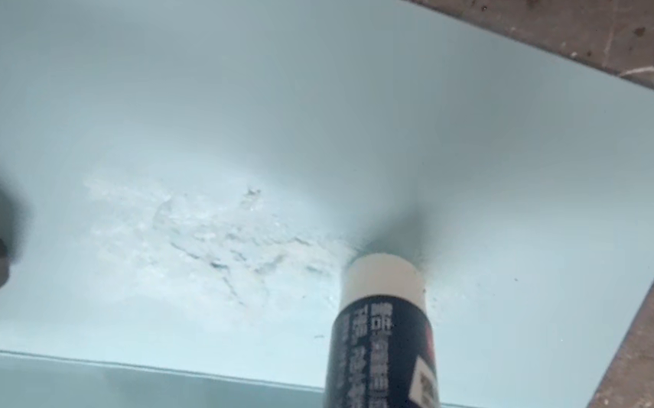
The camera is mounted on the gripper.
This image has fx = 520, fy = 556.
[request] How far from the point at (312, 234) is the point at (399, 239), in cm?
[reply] 2.4
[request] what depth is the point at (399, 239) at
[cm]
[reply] 14.3
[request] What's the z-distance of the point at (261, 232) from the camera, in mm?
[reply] 139
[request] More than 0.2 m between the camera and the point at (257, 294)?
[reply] no
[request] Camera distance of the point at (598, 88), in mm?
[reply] 130
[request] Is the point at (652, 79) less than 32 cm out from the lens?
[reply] yes
